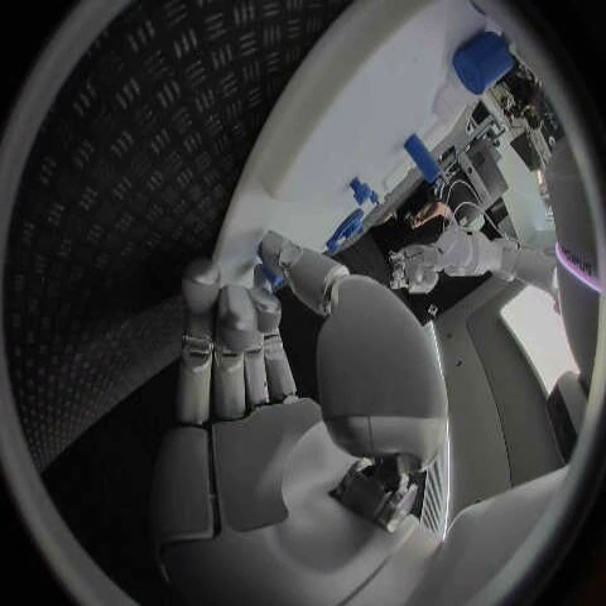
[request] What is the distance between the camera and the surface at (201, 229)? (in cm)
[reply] 6.8
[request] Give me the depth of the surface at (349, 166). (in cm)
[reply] 8.4
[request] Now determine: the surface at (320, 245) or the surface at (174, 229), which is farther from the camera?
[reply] surface at (320, 245)
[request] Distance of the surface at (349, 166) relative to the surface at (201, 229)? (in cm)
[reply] 8.4
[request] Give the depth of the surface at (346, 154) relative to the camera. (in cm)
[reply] 7.1
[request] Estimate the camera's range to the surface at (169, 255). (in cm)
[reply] 6.3
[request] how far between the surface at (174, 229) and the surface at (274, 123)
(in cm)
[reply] 5.0
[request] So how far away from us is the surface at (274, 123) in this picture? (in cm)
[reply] 4.6
